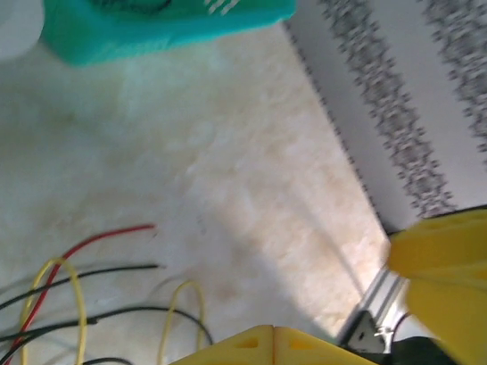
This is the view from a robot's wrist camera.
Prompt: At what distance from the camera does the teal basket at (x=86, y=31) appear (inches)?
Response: ~8.4 inches

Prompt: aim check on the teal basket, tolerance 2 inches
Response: no

